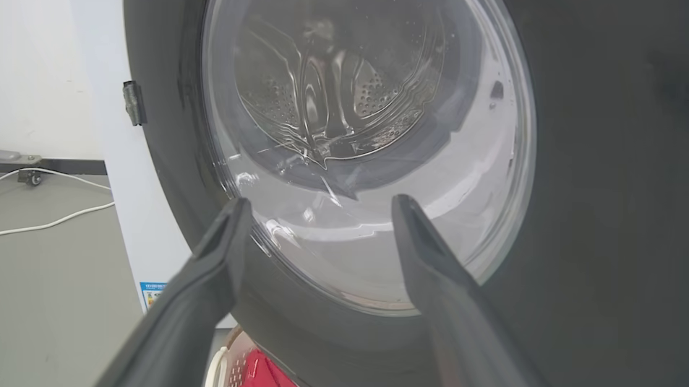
What's the depth of the spot at x=22, y=154 in this frame (inches)?
Answer:
39.3in
What distance separates the spot at x=2, y=42 from the camera (inches)?
Answer:
32.8in
Judge whether the spot at x=265, y=370 lies more than 28in away from the camera. Return a boolean.
Answer:
false
